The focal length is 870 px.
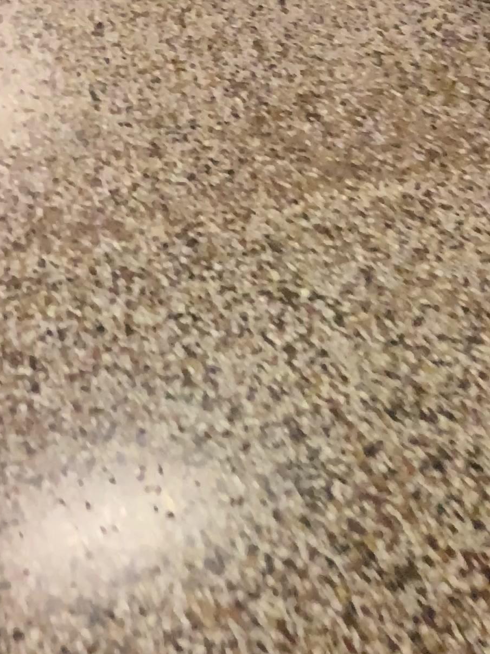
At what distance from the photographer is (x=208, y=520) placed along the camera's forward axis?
1.36 m

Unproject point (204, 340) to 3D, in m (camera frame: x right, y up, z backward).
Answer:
(-0.08, -0.03, -1.64)

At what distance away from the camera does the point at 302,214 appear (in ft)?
6.30

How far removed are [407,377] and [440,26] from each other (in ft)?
4.62

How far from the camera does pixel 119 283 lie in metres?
1.74

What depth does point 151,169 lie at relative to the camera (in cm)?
203

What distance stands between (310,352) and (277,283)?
0.65 feet

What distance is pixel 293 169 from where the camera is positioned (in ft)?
6.69

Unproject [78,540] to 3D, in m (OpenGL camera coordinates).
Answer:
(-0.25, -0.32, -1.33)

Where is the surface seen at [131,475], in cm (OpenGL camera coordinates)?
(-18, -24, -141)

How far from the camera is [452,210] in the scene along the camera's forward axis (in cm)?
194

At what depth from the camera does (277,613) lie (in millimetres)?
1248

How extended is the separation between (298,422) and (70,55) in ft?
4.56

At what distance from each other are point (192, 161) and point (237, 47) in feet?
1.85

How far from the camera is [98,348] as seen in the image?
161 centimetres

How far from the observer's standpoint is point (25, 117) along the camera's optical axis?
7.16 feet

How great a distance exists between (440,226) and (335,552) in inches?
33.7
